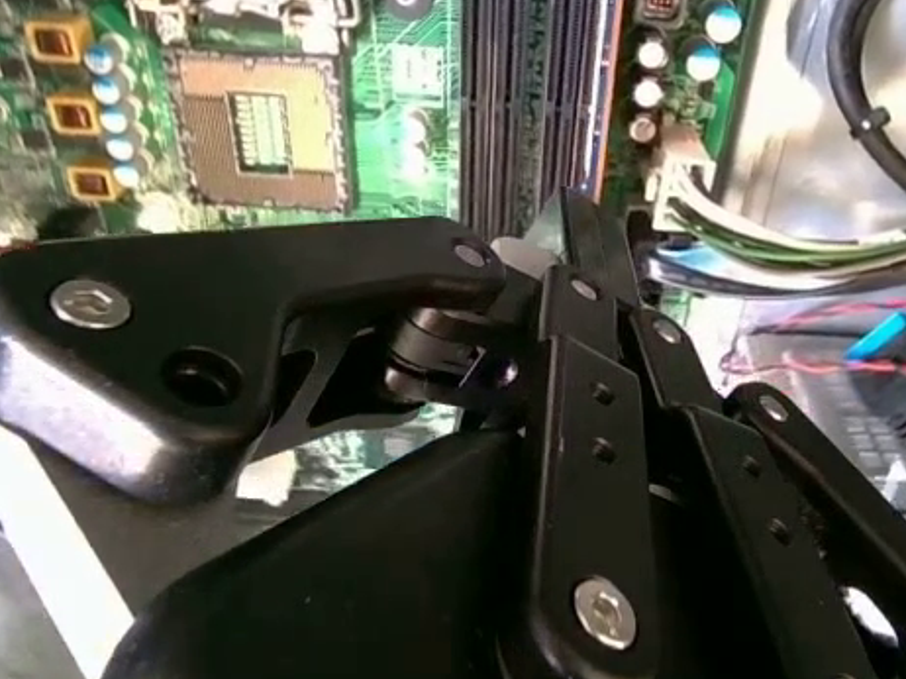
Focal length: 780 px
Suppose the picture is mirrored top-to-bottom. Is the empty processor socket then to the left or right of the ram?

left

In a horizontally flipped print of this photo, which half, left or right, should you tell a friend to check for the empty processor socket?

right

